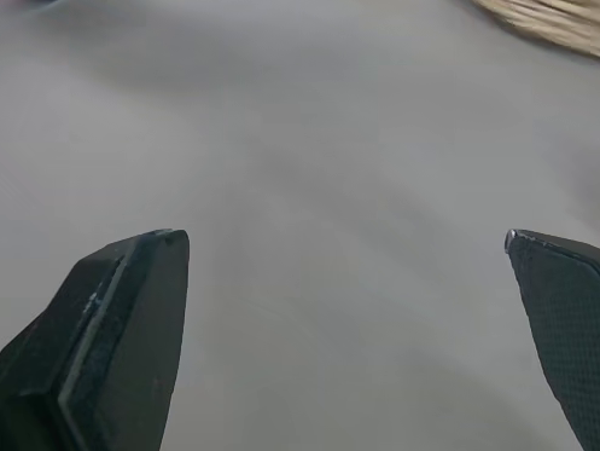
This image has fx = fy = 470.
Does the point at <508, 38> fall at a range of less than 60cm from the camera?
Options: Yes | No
Yes
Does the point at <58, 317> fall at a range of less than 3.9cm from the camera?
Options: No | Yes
No
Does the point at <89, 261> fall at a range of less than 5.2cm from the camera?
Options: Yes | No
No
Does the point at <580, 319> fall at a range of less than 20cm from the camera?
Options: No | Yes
Yes
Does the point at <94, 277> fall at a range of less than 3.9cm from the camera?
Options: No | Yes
No
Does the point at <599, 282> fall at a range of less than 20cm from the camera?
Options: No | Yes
Yes
